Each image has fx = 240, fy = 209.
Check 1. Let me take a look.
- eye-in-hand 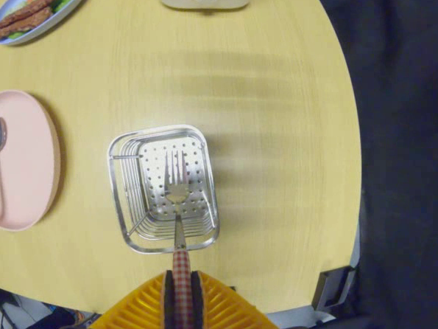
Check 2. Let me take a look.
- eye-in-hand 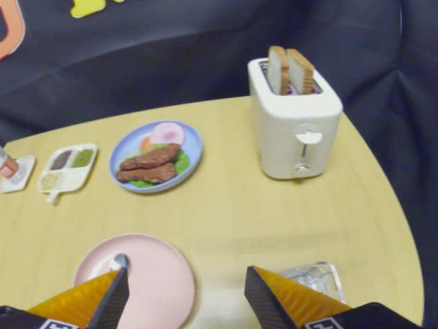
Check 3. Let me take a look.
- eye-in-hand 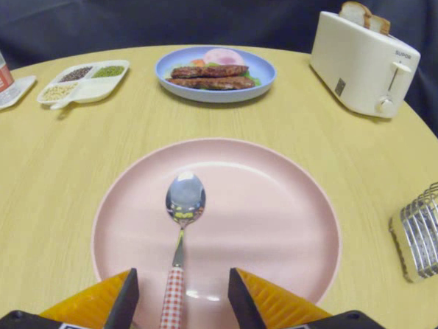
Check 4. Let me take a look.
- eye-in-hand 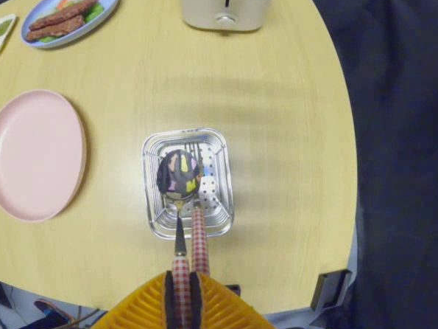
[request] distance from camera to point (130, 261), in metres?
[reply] 0.280 meters.
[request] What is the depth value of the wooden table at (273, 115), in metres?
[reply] 0.320 meters.
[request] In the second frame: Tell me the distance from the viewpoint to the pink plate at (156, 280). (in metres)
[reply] 0.310 meters.
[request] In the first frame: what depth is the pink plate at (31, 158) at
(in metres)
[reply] 0.240 meters.
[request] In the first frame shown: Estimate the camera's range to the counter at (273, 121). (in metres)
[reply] 0.279 meters.
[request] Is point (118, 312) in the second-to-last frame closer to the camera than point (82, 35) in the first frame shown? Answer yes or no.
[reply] Yes.
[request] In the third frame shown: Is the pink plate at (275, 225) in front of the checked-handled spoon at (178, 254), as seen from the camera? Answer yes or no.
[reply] No.
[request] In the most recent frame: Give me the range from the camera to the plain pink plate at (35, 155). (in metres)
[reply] 0.274 meters.
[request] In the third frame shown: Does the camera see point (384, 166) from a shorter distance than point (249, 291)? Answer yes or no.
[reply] No.
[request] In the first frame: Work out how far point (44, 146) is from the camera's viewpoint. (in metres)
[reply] 0.241 meters.
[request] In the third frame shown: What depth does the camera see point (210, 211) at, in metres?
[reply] 0.203 meters.
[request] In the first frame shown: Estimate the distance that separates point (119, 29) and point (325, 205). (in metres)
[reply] 0.387 meters.
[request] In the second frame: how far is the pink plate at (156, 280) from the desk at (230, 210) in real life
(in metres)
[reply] 0.182 meters.
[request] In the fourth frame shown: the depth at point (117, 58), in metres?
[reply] 0.303 meters.
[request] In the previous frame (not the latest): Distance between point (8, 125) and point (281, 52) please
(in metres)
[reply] 0.627 meters.
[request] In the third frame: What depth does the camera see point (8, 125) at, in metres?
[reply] 0.277 meters.
